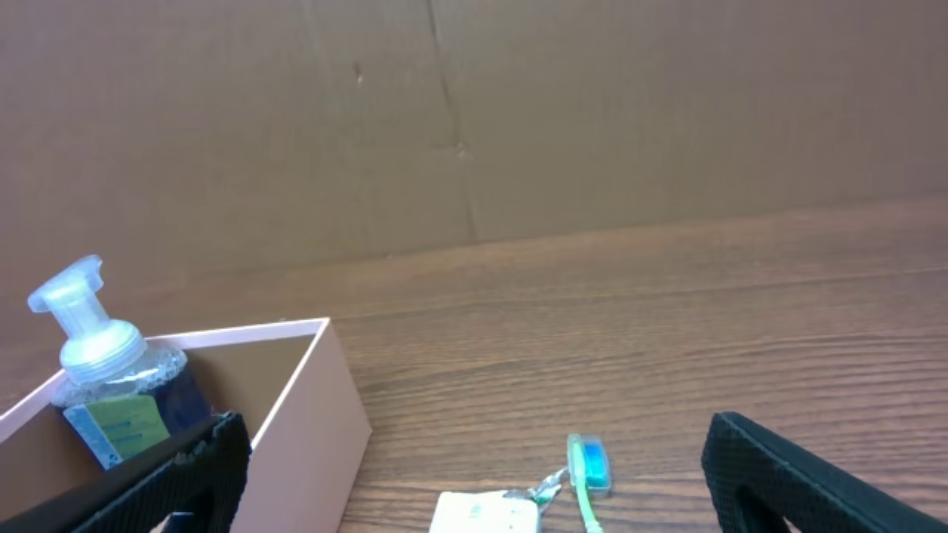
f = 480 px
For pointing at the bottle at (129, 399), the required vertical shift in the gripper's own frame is down.
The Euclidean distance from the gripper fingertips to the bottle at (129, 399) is 29.7 cm.
